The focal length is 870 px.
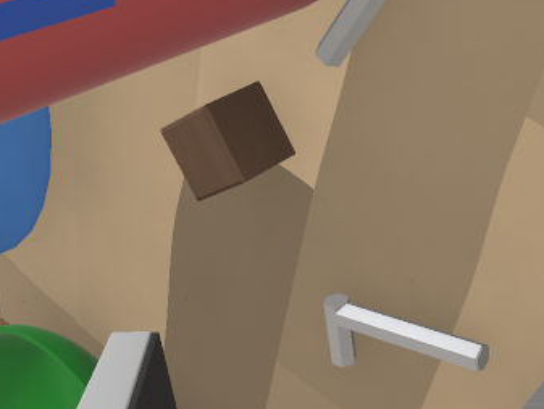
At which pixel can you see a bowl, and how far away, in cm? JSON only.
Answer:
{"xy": [31, 390], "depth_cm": 43.7}

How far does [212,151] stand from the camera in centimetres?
24.7

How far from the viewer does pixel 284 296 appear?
0.958 ft

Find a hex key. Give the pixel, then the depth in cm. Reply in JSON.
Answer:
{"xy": [396, 332], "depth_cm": 25.2}

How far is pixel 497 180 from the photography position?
0.21m

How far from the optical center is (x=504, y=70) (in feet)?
0.65

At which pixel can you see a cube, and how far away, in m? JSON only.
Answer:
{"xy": [228, 141], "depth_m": 0.244}
